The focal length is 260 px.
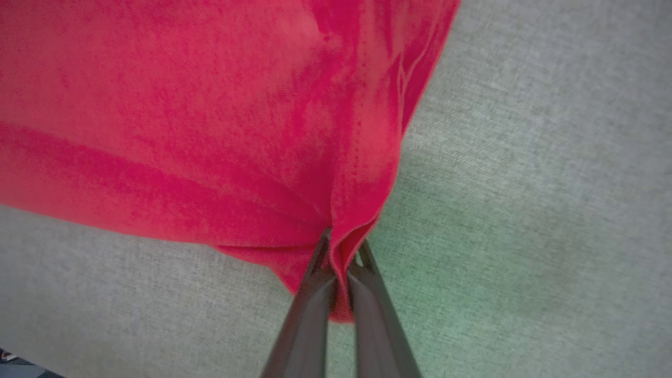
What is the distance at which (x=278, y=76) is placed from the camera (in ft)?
0.299

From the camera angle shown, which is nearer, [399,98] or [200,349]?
[399,98]

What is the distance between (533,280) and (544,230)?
2.1cm

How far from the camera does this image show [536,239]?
98mm

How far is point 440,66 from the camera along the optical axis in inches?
3.63

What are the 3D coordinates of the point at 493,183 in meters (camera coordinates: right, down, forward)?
(0.059, -0.002, 0.096)

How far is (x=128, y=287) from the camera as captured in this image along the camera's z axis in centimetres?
11.7

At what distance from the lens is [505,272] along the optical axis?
10.1cm

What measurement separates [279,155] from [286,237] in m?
0.031

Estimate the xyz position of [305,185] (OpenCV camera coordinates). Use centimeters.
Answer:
(-1.1, -0.1, 9.4)

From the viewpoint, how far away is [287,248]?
0.326ft

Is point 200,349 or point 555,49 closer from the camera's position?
point 555,49

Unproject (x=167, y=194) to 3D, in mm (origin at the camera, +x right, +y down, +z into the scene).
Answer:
(-65, 3, 100)

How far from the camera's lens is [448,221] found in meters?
0.100

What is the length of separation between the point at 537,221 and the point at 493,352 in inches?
2.32

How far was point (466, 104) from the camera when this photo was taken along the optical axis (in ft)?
0.306

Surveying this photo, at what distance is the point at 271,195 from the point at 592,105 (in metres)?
0.124

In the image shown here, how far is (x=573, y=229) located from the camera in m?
0.096

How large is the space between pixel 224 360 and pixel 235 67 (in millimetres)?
128

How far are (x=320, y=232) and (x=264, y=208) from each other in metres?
0.023
